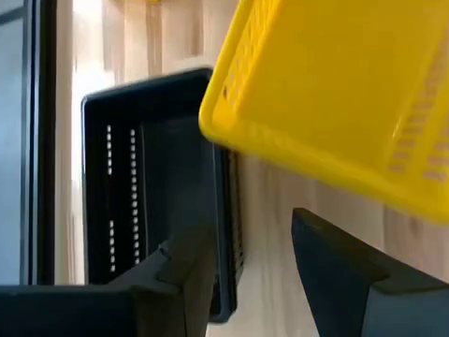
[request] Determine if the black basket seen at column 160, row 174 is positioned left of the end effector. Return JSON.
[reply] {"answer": true}
